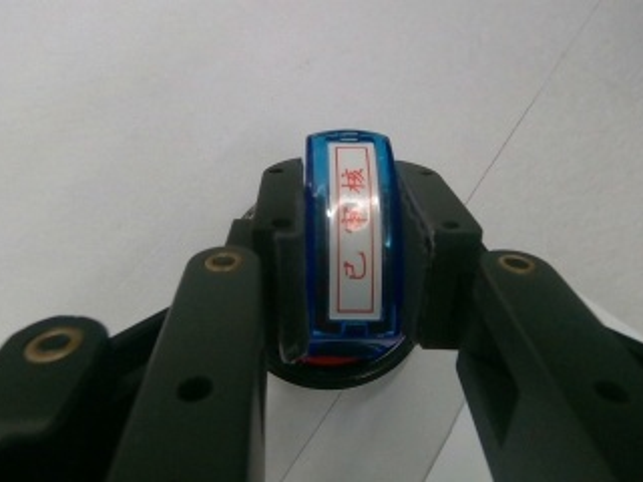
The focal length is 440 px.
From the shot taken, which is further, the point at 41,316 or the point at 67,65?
the point at 67,65

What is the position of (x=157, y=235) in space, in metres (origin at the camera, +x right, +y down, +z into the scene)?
(-0.057, -0.002, 0.150)

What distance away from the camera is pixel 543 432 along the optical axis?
0.06m

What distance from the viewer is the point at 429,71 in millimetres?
186

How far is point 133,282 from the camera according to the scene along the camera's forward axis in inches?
5.68

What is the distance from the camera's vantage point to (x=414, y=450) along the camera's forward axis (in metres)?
0.14

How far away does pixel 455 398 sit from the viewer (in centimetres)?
14.3

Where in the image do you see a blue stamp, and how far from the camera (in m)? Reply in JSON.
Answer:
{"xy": [352, 242], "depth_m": 0.101}

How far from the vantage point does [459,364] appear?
0.300 ft

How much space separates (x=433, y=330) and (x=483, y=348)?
1.3 cm

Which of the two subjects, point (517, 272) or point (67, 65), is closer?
point (517, 272)

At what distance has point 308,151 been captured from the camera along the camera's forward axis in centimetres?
11.0

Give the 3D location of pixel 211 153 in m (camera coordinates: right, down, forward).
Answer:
(-0.041, -0.033, 0.163)

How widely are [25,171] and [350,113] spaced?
0.12m

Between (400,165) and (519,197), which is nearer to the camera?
(400,165)

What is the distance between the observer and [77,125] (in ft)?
0.53

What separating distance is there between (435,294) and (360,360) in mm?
44

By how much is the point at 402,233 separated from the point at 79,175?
0.12 metres
